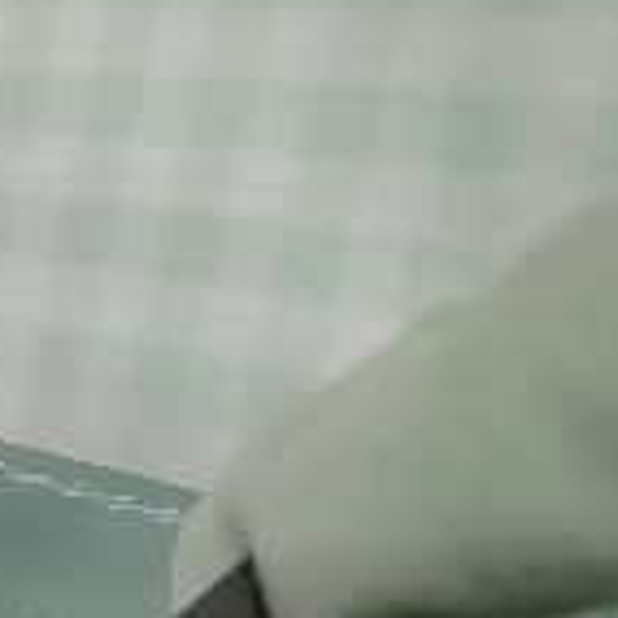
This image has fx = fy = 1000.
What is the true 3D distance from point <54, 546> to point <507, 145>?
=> 362 millimeters
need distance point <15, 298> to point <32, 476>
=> 115 millimeters
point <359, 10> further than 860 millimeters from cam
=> no
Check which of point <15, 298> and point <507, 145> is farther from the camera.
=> point <15, 298>
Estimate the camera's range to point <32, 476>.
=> 627 millimeters
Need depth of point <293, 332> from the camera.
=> 549 millimeters
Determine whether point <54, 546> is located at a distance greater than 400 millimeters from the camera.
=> yes
